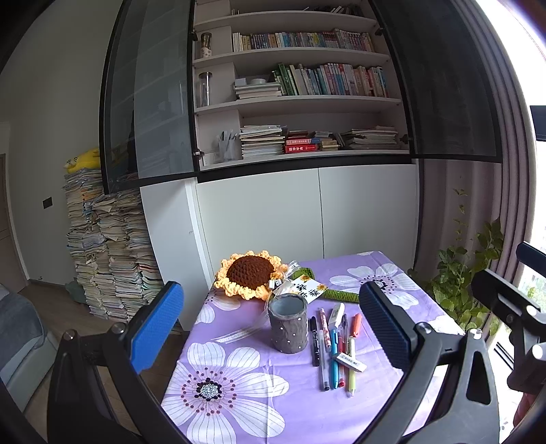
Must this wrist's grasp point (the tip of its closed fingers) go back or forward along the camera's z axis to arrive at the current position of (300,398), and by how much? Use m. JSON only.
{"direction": "forward", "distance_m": 0.107}

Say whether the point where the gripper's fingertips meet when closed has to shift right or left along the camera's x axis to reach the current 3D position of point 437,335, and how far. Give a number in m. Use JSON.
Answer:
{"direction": "right", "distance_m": 0.065}

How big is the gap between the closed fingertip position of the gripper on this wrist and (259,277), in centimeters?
42.3

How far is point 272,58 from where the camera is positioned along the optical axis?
80.4 centimetres

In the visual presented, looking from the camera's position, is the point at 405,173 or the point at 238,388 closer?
the point at 238,388

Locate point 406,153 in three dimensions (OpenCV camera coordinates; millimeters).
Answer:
(652, -341, 840)

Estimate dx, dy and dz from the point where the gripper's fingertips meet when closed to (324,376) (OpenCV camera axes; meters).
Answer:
(0.083, 0.220, 0.141)

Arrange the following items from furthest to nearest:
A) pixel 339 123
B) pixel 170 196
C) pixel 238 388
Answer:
pixel 339 123
pixel 170 196
pixel 238 388

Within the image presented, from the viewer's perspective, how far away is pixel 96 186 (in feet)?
3.079

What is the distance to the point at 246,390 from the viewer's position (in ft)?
0.859

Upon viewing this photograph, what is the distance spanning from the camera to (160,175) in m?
0.567

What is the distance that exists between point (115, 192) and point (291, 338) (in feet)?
1.553

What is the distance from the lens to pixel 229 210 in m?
0.870

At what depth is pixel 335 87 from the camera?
87.9 centimetres

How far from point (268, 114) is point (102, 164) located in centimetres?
90.3

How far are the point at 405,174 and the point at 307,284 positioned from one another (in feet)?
2.467

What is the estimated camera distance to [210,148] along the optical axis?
0.880 metres

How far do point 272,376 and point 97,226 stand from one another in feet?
4.032

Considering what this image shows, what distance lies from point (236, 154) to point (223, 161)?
0.065 m

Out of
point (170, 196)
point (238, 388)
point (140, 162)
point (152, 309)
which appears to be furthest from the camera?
point (170, 196)

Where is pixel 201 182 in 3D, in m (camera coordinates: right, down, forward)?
(-0.314, -0.177, 0.854)

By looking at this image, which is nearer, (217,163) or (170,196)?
(170,196)

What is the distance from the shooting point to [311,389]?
0.253 metres

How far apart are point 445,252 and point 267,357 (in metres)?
0.667

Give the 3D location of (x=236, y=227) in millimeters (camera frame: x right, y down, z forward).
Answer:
(-163, 20, 891)

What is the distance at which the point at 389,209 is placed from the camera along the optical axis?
89.2 cm
